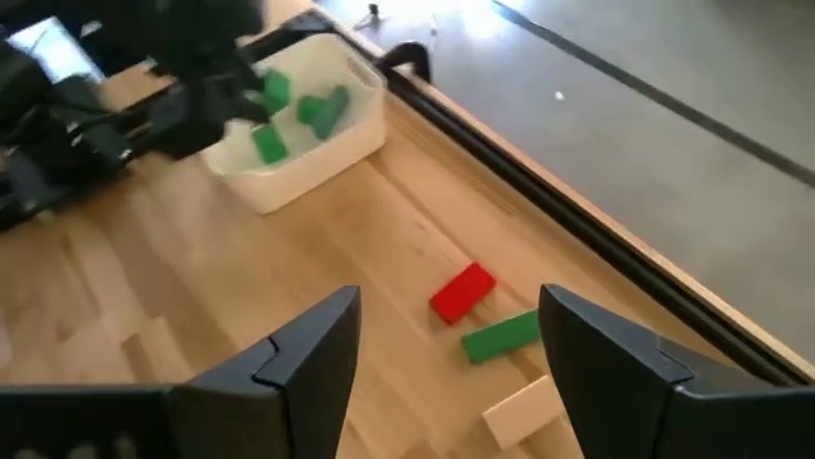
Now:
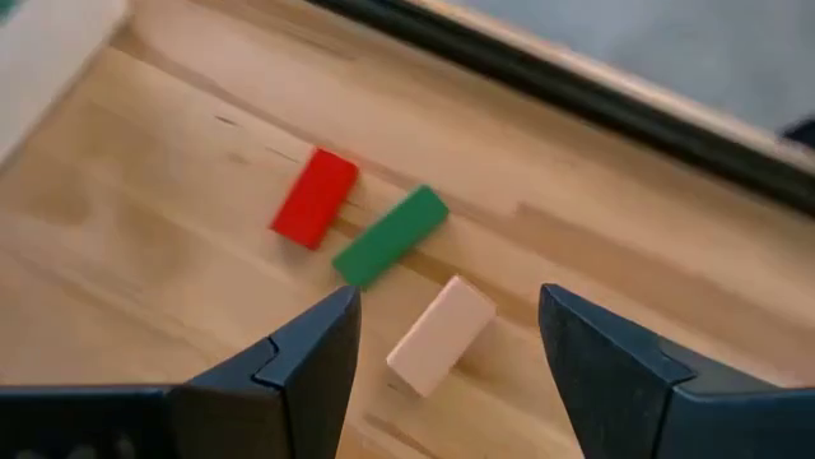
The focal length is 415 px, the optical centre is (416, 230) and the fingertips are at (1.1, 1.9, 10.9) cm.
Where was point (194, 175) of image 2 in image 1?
[389, 252]
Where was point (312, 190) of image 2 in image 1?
[463, 287]
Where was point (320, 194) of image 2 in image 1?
[465, 291]
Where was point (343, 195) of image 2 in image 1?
[480, 297]
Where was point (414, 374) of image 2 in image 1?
[500, 429]
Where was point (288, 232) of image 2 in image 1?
[437, 308]
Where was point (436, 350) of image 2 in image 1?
[519, 420]
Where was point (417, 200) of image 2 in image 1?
[530, 317]
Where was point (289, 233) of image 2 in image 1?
[438, 310]
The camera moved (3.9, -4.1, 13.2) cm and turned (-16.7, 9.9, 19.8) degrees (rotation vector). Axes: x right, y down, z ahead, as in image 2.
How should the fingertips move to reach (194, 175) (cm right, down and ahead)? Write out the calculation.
Match in image 1: (389, 252)
Lens distortion: small
With the camera's turn undone = (389, 252) rotated by (16.7, -9.9, -19.8) degrees = (303, 152)
Shift in x = 303 - 194 = 109 px
Pixels from centre = 303 - 416 = -113 px
Depth = (focal length * move right - pixels from centre * move ahead) / shift = (415 * 3.9 - (-113) * 13.2) / 109 = (1618.5 - (-1491.6)) / 109 = 3110.1 / 109 = 28.5 cm
Right of the camera ~ -15.4 cm
Down from the camera ~ -3.8 cm
Offset = (right, down, depth) - fingertips = (-15.4, -3.8, 28.5) - (1.1, 1.9, 10.9) = (-16.5, -5.7, 17.6) cm
Would closing now pinch that exact spot? no
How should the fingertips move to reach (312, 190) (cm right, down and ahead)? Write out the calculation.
Match in image 1: (463, 287)
Lens distortion: small
With the camera's turn undone = (463, 287) rotated by (16.7, -9.9, -19.8) degrees = (388, 160)
Shift in x = 388 - 312 = 76 px
Pixels from centre = 388 - 416 = -28 px
Depth = (focal length * move right - pixels from centre * move ahead) / shift = (415 * 3.9 - (-28) * 13.2) / 76 = (1618.5 - (-369.6)) / 76 = 1988.1 / 76 = 26.2 cm
Right of the camera = (x - centre x) * depth / focal length = (312 - 416) * 26.2 / 415 = -6.6 cm
Down from the camera = (y - centre y) * depth / focal length = (190 - 230) * 26.2 / 415 = -2.5 cm
Offset = (right, down, depth) - fingertips = (-6.6, -2.5, 26.2) - (1.1, 1.9, 10.9) = (-7.7, -4.4, 15.3) cm
Would closing now pinch that exact spot? no
